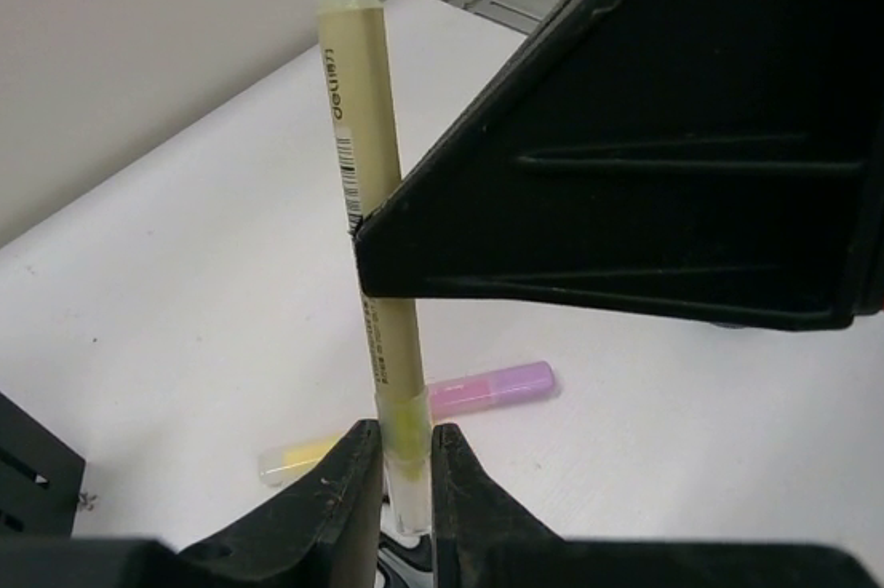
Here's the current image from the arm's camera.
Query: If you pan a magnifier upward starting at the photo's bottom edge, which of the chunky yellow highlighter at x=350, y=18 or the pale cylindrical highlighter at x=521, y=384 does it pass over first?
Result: the pale cylindrical highlighter
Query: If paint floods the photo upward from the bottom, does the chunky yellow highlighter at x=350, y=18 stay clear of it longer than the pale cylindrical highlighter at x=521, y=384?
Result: yes
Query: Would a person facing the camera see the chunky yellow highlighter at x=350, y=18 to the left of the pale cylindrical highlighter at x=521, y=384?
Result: no
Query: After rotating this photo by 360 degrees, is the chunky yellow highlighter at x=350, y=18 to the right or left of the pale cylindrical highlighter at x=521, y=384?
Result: left
